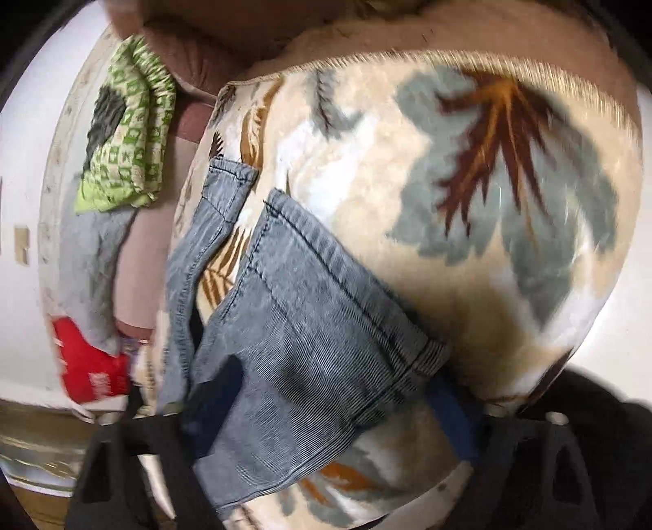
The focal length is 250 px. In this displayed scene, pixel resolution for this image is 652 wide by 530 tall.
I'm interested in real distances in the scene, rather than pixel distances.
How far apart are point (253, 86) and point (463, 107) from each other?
388mm

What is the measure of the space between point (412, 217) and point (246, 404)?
0.631ft

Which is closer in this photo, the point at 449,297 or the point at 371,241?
the point at 449,297

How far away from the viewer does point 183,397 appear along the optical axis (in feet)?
1.00

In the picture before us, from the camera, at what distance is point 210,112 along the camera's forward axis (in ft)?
1.56

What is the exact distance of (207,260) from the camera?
0.25 meters

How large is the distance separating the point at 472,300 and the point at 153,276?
0.79 m

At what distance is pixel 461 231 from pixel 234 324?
0.19 metres

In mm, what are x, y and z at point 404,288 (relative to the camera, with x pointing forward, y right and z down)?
(118, 37, 1)

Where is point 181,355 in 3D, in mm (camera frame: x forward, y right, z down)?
(281, -196, 92)

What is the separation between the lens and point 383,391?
11.3 centimetres

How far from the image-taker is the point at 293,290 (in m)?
0.16

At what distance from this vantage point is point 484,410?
0.08 metres

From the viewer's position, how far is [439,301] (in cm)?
10.8

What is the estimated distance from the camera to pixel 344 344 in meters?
0.13

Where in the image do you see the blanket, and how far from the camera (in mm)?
[489, 203], 94 mm

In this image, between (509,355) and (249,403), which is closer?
(509,355)

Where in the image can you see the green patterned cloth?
(126, 130)

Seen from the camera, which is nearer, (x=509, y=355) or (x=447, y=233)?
(x=509, y=355)

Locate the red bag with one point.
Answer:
(87, 367)
